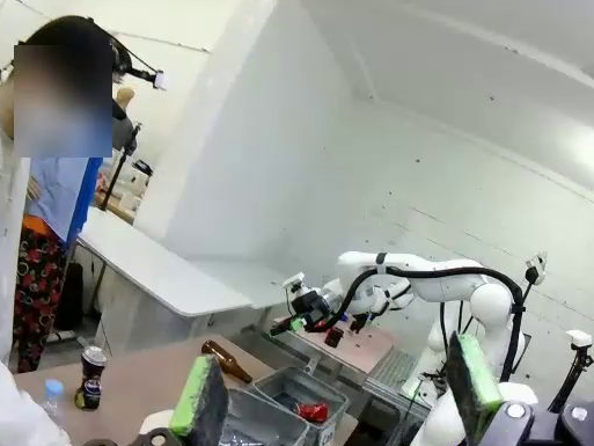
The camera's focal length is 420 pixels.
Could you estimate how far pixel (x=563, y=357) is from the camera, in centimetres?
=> 306.2
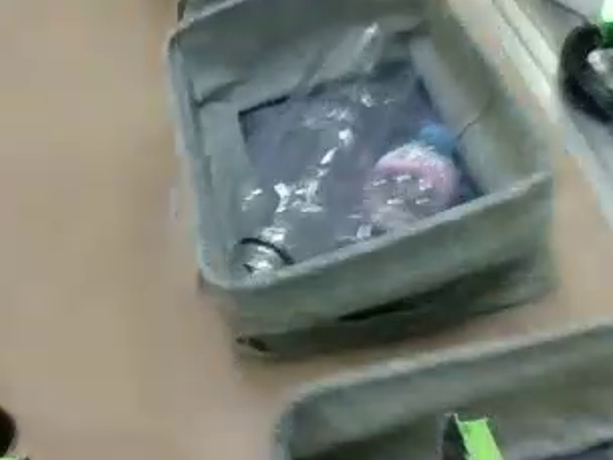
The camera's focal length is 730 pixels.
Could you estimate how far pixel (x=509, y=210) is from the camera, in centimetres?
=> 39.8
